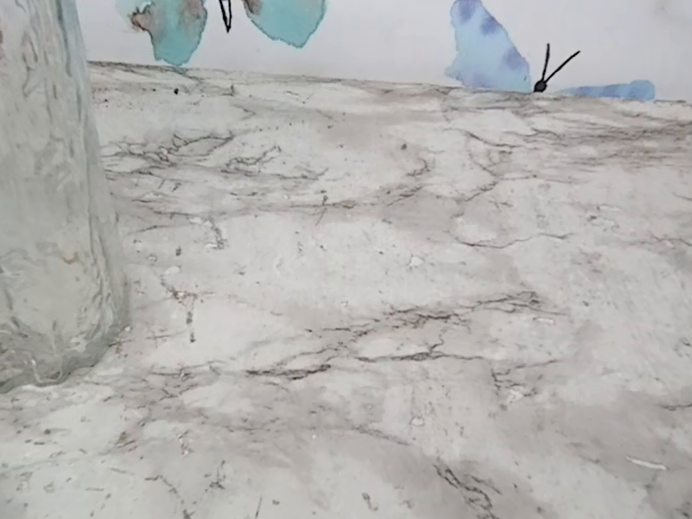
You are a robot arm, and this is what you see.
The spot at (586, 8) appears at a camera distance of 0.439 m.
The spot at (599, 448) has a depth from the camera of 0.243 m.
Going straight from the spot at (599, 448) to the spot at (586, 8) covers 0.285 m.
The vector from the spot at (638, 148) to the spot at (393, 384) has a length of 0.230 m.
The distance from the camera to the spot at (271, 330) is 0.273 m.
